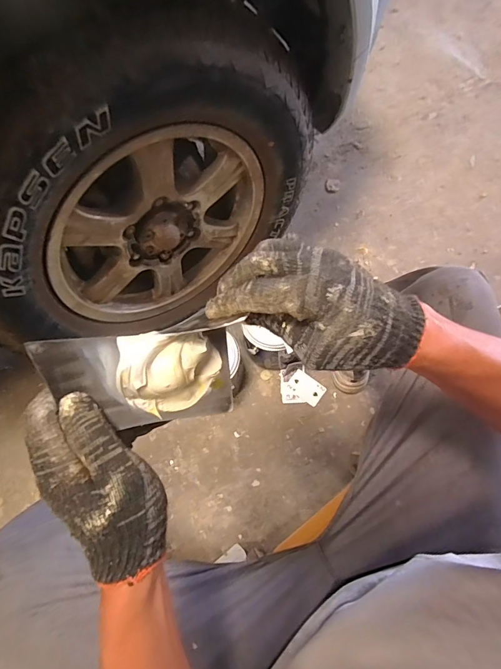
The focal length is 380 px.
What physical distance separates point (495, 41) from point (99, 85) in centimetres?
164.1

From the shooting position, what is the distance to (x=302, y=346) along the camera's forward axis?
10.63 inches

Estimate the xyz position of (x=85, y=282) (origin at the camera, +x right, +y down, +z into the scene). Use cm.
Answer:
(-30.5, -9.6, 70.1)

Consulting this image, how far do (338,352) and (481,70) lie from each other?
1.617 metres

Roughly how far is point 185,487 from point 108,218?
59.2 cm

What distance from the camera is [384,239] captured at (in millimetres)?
1098

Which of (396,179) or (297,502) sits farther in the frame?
(396,179)

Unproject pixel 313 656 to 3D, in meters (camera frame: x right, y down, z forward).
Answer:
(0.058, 0.296, 0.349)

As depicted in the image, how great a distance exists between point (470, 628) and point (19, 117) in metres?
0.615

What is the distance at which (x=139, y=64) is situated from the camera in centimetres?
42.6

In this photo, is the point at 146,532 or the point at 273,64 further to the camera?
the point at 273,64

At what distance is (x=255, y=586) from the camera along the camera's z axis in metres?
0.409

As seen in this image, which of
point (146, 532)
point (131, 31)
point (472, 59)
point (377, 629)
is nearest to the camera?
point (146, 532)

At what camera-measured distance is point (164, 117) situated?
0.504 m

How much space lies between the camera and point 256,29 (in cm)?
49.7

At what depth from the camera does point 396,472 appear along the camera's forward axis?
1.447ft

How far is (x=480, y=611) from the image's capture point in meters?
0.290

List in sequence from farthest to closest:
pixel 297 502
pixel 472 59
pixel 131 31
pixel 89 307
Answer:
1. pixel 472 59
2. pixel 297 502
3. pixel 89 307
4. pixel 131 31

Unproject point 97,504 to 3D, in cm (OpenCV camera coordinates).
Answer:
(-9.2, 10.3, 22.9)

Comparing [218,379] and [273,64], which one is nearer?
[218,379]

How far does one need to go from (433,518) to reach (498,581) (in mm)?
123

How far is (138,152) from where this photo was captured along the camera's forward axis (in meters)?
0.550

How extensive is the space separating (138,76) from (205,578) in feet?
1.885
